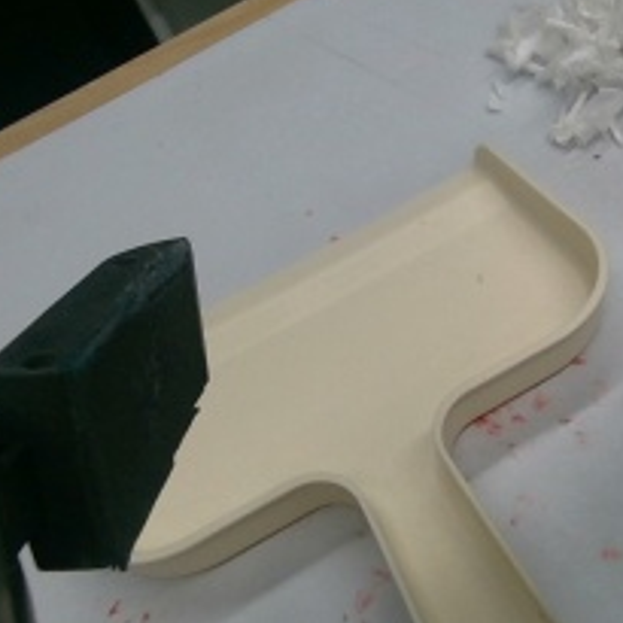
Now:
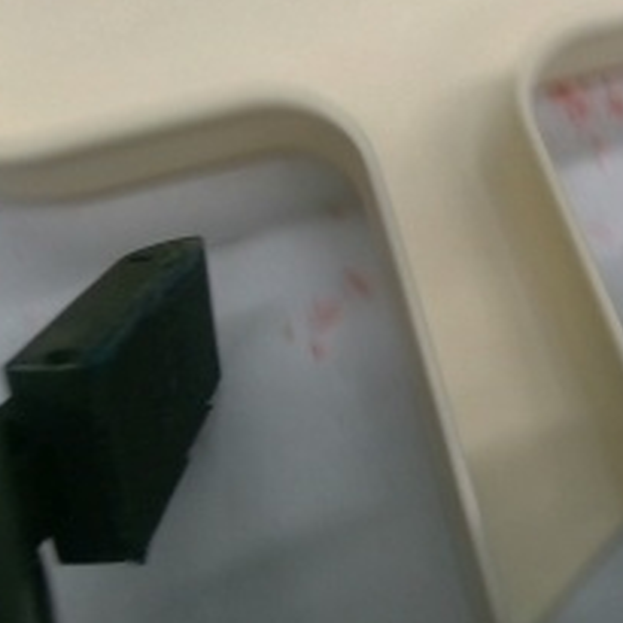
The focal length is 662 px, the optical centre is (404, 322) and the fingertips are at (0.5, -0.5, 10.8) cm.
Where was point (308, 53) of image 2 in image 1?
[328, 442]
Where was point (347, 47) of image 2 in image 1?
[348, 432]
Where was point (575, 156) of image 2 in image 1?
[499, 456]
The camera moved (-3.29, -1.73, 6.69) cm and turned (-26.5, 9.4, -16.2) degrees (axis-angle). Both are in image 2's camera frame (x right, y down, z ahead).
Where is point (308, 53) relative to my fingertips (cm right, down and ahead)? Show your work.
In image 1: (328, 442)
Lens distortion: small
Corrected for the turn = (328, 442) rotated by (26.5, -9.4, 16.2) degrees = (222, 86)
Disparity in x = 222 - 308 = -86 px
Pixels from centre = 222 - 404 = -182 px
Depth = (focal length · move right - pixels from centre · move ahead) / disparity = (662 · (-3.29) - (-182) · 6.69) / (-86) = (-2177.98 - (-1217.58)) / (-86) = -960.4 / (-86) = 11.2 cm
Right of the camera = (x - centre x) · depth / focal length = (308 - 404) · 11.2 / 662 = -1.6 cm
Down from the camera = (y - centre y) · depth / focal length = (53 - 322) · 11.2 / 662 = -4.6 cm
From the fingertips = (right, down, depth) - fingertips = (-1.6, -4.6, 11.2) - (0.5, -0.5, 10.8) = (-2.1, -4.1, 0.4) cm
If I closed now, would that point be between the fingertips? no
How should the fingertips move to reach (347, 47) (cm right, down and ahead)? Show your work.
In image 1: (348, 432)
Lens distortion: small
Corrected for the turn = (348, 432) rotated by (26.5, -9.4, 16.2) degrees = (246, 82)
Disparity in x = 246 - 347 = -101 px
Pixels from centre = 246 - 404 = -158 px
Depth = (focal length · move right - pixels from centre · move ahead) / disparity = (662 · (-3.29) - (-158) · 6.69) / (-101) = (-2177.98 - (-1057.02)) / (-101) = -1120.96 / (-101) = 11.1 cm
Right of the camera = (x - centre x) · depth / focal length = (347 - 404) · 11.1 / 662 = -1.0 cm
Down from the camera = (y - centre y) · depth / focal length = (47 - 322) · 11.1 / 662 = -4.6 cm
From the fingertips = (right, down, depth) - fingertips = (-1.0, -4.6, 11.1) - (0.5, -0.5, 10.8) = (-1.5, -4.1, 0.3) cm
If I closed now, would that point be between the fingertips? no
